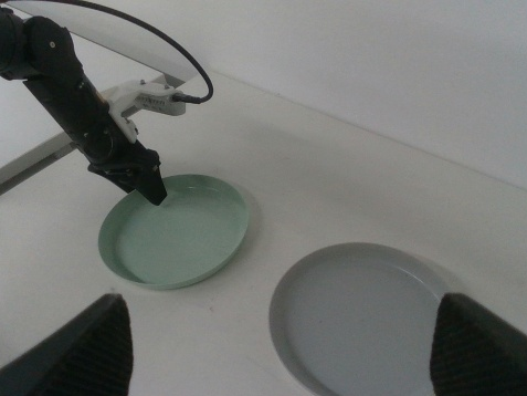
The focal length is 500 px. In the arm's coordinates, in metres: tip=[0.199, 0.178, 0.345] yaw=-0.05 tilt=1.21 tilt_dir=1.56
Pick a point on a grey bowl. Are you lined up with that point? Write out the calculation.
Grey bowl: at (378, 322)
Going straight down, the gripper lands: below the picture
Error right in the picture ~ 0.082 m
Error up in the picture ~ 0.231 m
Picture right, in the arm's axes = (cos(yaw), sin(yaw)) = (cos(-0.05), sin(-0.05)) = (0.999, -0.050)
Picture up, in the arm's axes = (-sin(yaw), cos(yaw)) = (0.050, 0.999)
Move = error right * picture right + error up * picture up = 0.082 * (0.999, -0.050) + 0.231 * (0.050, 0.999) = (0.093, 0.227) m
New position = tip + move = (0.199, 0.178) + (0.093, 0.227) = (0.292, 0.405) m
Distance to move = sqrt(0.093**2 + 0.227**2) = 0.245 m
Lined up (within 0.02 m)? 0.245 >= 0.02, so no
